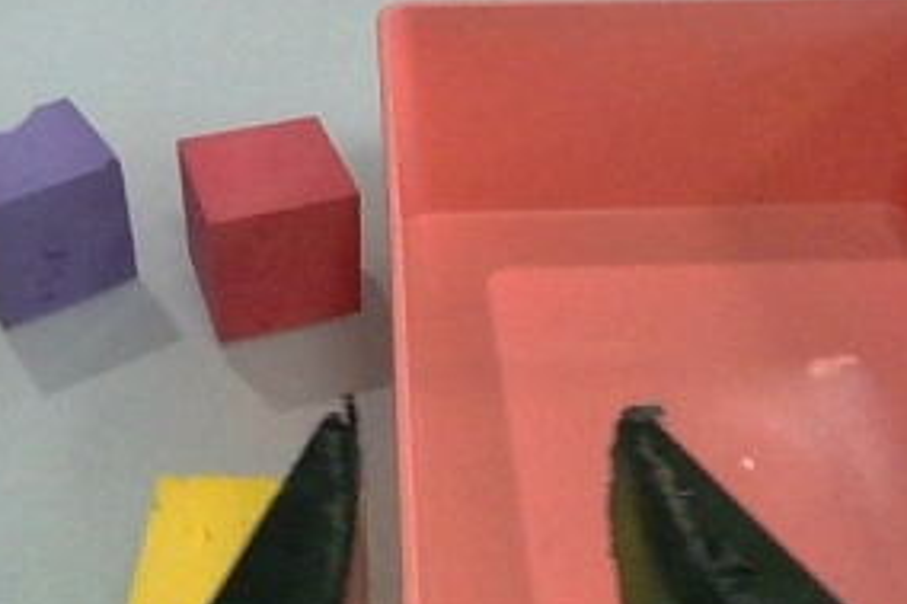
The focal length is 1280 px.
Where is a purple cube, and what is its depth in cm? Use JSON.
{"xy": [33, 193], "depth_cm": 49.1}
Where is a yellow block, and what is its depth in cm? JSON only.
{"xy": [205, 519], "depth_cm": 35.4}
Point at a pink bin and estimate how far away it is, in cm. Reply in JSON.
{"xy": [828, 231], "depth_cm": 55.0}
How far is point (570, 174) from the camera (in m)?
0.558
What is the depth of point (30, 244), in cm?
50.2
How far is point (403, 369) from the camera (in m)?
0.337
